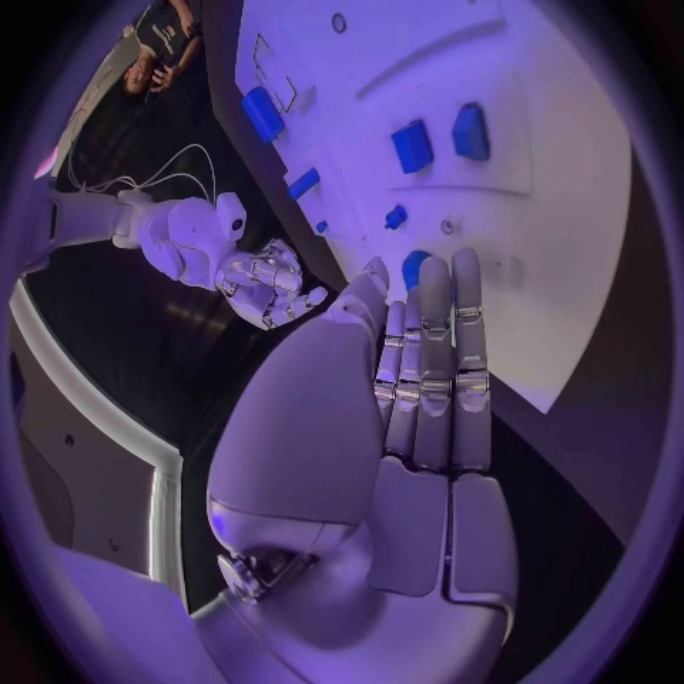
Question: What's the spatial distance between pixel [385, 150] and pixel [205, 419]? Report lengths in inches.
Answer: 67.9

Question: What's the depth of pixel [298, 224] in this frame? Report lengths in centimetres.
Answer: 44.8

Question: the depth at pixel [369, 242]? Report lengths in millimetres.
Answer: 232

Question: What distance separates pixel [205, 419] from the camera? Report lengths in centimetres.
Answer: 124.8

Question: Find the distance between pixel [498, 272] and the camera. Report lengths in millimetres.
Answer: 106

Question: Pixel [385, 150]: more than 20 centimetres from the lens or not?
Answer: No

